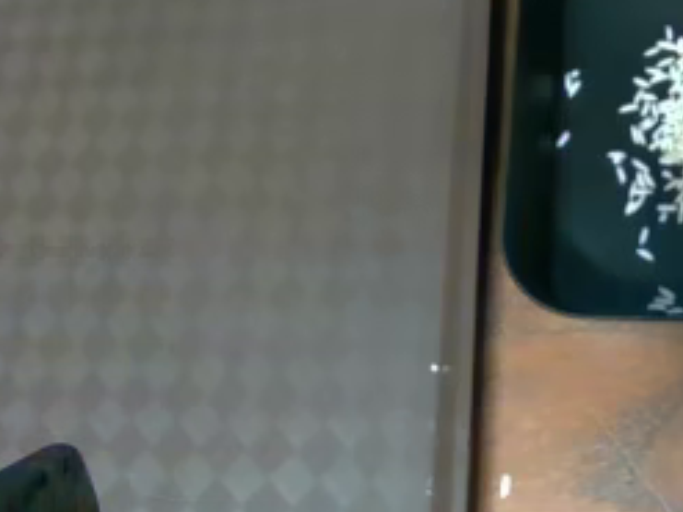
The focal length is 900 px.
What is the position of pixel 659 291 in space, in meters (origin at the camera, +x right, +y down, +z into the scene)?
(0.104, 0.012, 0.282)

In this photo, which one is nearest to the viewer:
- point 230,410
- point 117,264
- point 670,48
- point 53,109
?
point 670,48

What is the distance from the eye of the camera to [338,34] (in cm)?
34.9

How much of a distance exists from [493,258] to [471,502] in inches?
3.13

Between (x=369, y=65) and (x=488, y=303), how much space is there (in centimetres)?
10.4

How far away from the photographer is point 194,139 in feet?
1.177

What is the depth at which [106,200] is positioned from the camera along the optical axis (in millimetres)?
365

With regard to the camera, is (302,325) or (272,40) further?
(272,40)

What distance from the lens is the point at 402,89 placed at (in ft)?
1.092

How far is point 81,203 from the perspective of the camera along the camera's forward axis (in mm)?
368

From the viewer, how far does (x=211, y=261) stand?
13.48 inches

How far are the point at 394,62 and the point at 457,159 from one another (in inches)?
1.91

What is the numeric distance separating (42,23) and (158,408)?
0.174 meters

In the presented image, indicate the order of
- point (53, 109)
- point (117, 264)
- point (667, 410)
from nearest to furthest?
point (667, 410) → point (117, 264) → point (53, 109)

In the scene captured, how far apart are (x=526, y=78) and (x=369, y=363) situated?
11.2cm

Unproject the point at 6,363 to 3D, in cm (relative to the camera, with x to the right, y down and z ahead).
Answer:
(-11.9, 3.8, 36.0)

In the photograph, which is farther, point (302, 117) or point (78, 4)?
point (78, 4)

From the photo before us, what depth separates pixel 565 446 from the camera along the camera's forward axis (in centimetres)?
28.3

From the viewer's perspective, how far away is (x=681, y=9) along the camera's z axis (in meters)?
0.302

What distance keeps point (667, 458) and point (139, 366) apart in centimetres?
18.6

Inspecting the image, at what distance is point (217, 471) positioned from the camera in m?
0.320

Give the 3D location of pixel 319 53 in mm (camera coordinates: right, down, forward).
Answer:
(-7, -78, 349)

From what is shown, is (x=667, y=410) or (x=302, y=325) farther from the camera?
(x=302, y=325)
